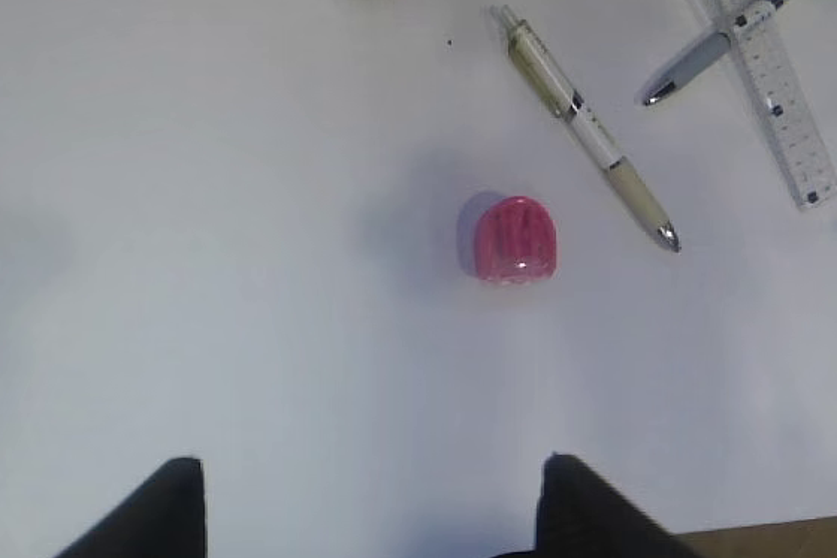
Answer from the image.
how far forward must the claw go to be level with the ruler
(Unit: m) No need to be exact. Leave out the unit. 0.30
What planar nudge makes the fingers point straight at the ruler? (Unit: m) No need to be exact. right: 0.21, up: 0.05
